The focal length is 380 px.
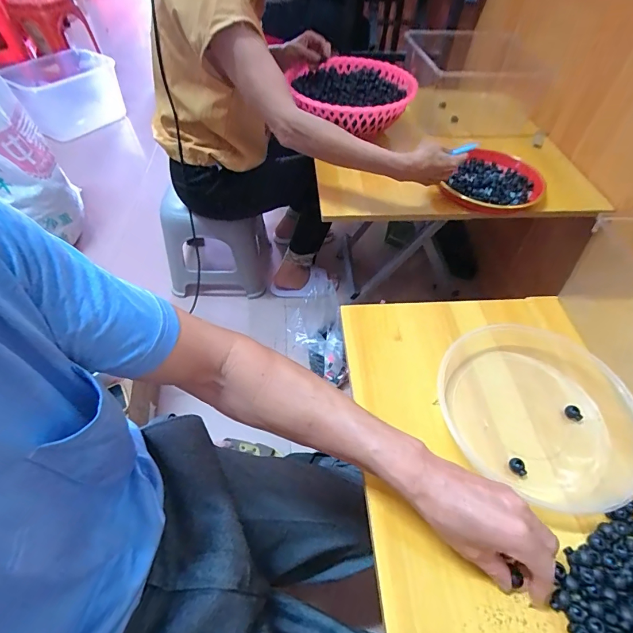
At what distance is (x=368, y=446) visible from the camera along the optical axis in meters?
0.352

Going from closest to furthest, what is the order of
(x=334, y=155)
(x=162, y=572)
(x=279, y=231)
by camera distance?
(x=162, y=572), (x=334, y=155), (x=279, y=231)

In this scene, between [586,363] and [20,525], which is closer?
[20,525]

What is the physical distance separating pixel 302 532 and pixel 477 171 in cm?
78.0

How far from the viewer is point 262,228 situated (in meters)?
1.375

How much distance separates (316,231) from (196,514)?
1046 millimetres

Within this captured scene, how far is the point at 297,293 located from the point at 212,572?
891mm

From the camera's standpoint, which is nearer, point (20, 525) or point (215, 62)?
point (20, 525)

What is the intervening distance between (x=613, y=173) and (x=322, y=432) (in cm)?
113.7

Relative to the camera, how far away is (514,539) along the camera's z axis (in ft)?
1.008

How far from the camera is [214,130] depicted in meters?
0.845

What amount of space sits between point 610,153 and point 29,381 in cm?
129.4

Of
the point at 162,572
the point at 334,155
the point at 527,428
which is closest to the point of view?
the point at 162,572

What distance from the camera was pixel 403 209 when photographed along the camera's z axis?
742mm

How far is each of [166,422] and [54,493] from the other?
8.27 inches

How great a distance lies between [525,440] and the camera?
0.454 m

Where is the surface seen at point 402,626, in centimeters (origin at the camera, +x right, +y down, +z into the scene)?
(7.9, 28.6, 34.6)

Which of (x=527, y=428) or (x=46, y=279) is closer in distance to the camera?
(x=46, y=279)

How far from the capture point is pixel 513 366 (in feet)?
1.689

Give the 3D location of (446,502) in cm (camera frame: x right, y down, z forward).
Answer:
(11.5, 16.6, 33.3)

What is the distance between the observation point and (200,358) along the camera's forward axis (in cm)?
36.2

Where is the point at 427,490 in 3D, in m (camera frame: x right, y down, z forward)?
(0.100, 0.158, 0.339)

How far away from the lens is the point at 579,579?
1.168 ft
